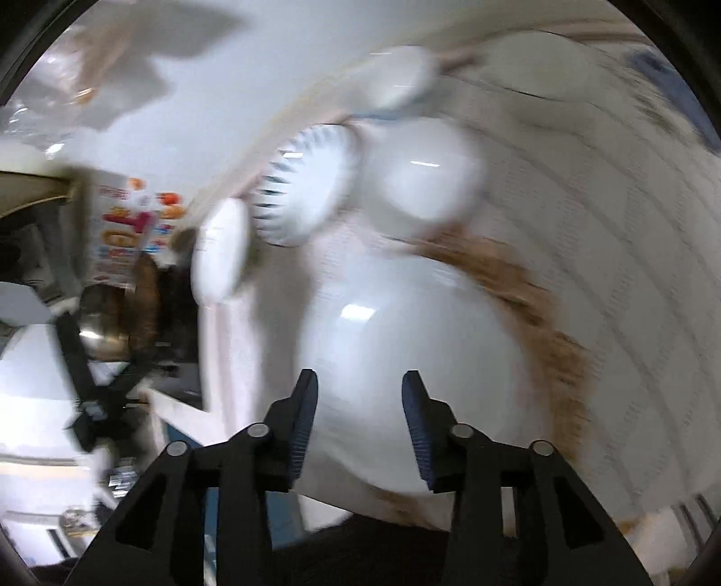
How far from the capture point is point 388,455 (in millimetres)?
239

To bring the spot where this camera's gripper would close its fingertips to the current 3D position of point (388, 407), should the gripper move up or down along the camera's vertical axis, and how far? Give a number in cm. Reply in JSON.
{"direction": "down", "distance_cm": 5.9}

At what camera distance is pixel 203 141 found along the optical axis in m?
0.353

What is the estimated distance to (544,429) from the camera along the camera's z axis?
16.5 cm

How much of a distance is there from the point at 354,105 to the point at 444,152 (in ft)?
0.550

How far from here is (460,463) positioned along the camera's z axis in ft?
0.214

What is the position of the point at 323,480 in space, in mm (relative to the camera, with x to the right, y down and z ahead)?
(-43, 211, 288)

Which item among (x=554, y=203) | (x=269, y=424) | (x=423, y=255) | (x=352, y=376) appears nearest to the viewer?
(x=269, y=424)

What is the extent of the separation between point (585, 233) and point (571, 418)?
14.3cm

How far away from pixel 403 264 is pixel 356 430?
0.565 feet

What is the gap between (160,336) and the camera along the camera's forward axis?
47.8cm

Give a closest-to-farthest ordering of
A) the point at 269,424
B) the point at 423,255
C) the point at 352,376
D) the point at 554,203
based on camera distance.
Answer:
1. the point at 269,424
2. the point at 554,203
3. the point at 423,255
4. the point at 352,376

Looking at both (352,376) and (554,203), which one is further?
(352,376)

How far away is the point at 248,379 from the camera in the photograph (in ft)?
1.292

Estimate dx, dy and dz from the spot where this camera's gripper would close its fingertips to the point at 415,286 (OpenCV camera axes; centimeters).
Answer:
(4.9, -5.3, 11.6)

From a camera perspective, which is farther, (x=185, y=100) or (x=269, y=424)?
(x=185, y=100)

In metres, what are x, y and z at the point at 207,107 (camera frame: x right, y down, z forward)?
(-0.222, -0.289, 0.286)

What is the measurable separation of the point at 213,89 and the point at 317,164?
197mm

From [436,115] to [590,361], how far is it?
28.1cm

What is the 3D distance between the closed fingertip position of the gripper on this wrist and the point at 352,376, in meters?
0.154

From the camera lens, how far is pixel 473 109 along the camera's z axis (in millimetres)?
220

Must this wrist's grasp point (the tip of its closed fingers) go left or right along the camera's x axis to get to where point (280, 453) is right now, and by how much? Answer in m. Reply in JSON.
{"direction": "left", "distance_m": 0.024}

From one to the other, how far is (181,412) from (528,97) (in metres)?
0.915

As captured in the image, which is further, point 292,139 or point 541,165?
point 292,139

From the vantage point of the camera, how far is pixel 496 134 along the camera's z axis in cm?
20.6

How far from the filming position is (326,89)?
0.991ft

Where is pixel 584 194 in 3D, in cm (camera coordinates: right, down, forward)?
(18.4, -9.0, 15.8)
